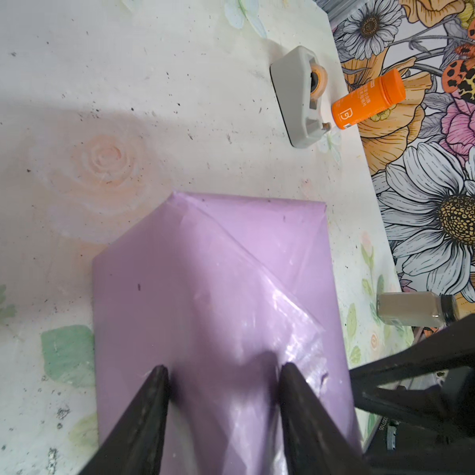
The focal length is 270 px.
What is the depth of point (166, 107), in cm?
24.9
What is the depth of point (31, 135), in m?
0.172
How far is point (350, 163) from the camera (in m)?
0.521
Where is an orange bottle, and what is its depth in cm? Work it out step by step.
Position in the image: (383, 91)
Endpoints: (361, 86), (375, 113)
Size in pixels = √((375 - 361)² + (113 - 86)²) = 30 px
Physical size ≈ 5.1 cm
Distance from the camera = focal length · physical size / size in pixels = 270 · 5.1 / 30 = 45.9 cm
